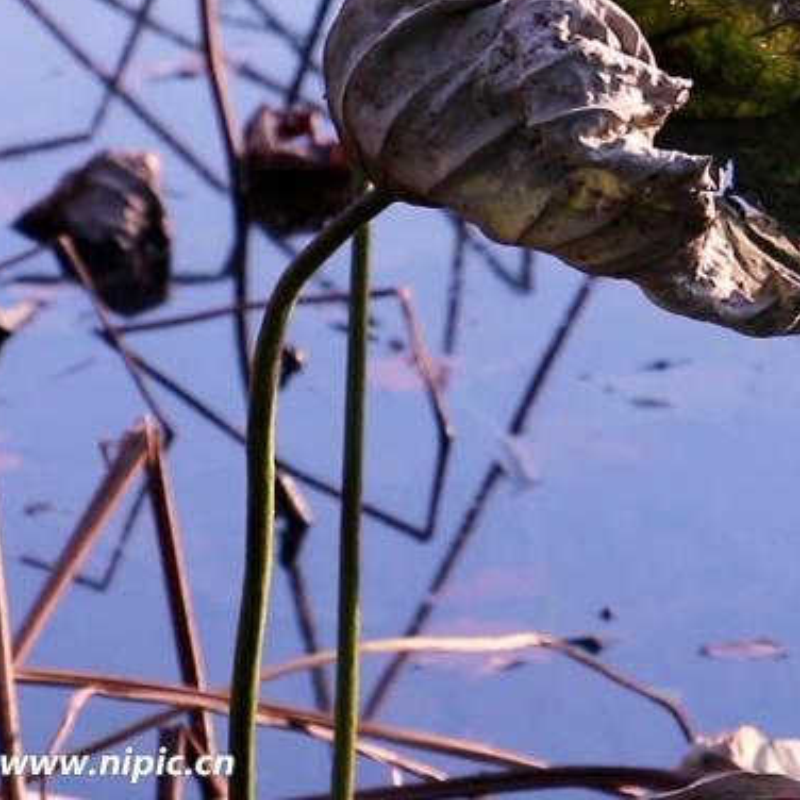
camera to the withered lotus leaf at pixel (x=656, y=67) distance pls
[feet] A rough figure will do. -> 5ft or so.
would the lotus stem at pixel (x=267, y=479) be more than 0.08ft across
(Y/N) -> N.
